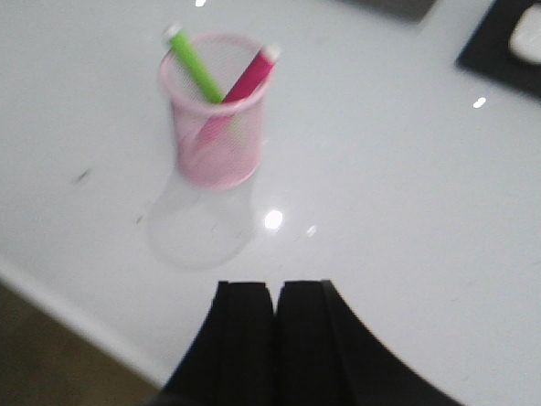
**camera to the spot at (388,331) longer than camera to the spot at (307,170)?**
No.

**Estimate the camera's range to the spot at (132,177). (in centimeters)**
42.0

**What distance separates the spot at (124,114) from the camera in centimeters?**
46.6

